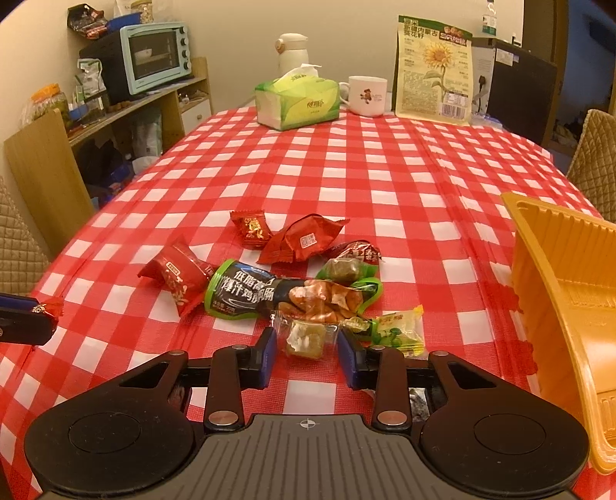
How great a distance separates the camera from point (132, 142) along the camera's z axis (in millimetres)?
1045

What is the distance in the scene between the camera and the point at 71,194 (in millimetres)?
589

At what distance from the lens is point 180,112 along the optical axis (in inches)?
39.52

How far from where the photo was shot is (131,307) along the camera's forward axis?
0.198 metres

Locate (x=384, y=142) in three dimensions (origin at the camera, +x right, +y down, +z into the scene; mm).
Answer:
(126, -202, 429)

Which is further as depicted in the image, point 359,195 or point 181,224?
point 359,195

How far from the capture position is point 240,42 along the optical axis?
101.2cm

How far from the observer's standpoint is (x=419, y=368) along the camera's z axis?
3.31 inches

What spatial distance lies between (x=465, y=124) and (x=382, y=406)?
0.706 metres

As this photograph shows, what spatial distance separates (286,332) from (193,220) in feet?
0.604

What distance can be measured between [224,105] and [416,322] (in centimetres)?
146.2

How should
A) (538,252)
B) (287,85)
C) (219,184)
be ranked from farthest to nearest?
(287,85), (219,184), (538,252)

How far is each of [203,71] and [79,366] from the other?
4.694ft

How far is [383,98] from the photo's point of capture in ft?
1.711

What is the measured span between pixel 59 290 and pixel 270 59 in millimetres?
1304

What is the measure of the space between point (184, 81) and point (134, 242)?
116.6cm

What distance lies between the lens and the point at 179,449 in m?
0.044

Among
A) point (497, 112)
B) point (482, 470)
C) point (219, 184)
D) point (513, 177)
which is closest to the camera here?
point (482, 470)

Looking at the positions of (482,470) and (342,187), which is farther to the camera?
(342,187)

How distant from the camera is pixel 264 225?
244mm

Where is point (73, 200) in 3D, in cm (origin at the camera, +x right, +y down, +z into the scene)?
(-66.0, -18.6, 60.2)

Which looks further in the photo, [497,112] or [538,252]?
[497,112]

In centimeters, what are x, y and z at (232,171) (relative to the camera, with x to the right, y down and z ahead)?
(-9.8, -12.5, 35.9)
